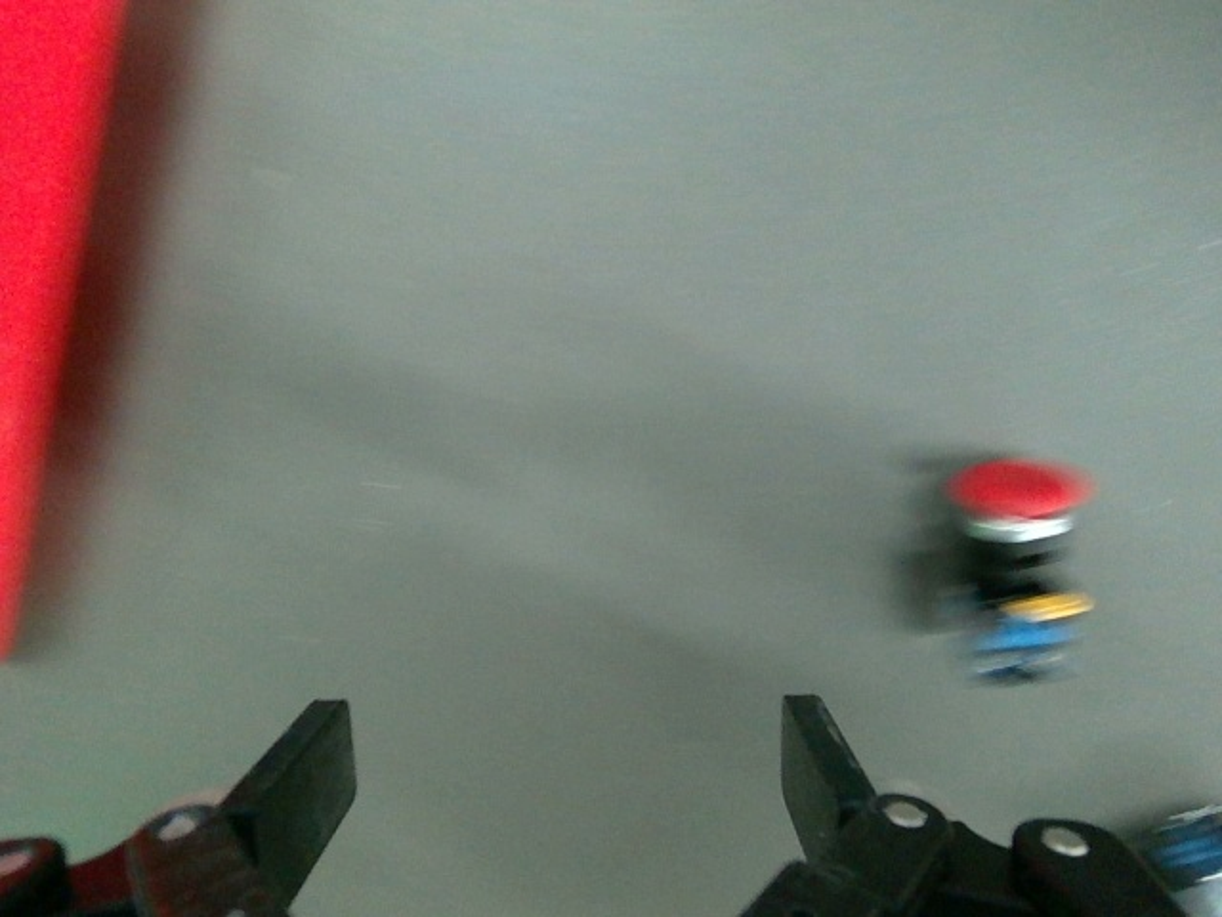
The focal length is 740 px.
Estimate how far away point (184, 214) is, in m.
0.26
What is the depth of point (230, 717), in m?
0.34
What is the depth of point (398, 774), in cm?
34.5
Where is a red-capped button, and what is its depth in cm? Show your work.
Pixel: (1012, 488)
Opposite edges: (950, 485), (1091, 492)
Size in pixels = sqrt((1091 - 950)**2 + (492 - 485)**2) = 141 px
Physical size ~ 5.4 cm
Distance from the camera = focal length * physical size / size in pixels = 740 * 5.4 / 141 = 28.3 cm
